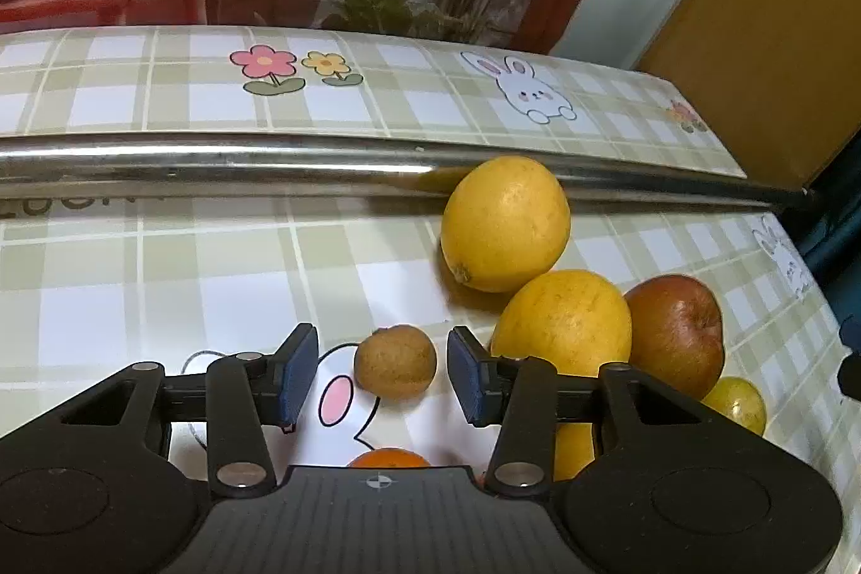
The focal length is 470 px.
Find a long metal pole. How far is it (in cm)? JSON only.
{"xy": [137, 164], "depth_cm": 16.4}
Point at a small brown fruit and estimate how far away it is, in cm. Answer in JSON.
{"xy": [397, 360], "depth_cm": 13.8}
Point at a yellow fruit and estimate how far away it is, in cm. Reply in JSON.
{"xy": [506, 223], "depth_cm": 17.4}
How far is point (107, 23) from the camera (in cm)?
38.3
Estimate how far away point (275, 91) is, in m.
0.247
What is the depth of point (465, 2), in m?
0.533
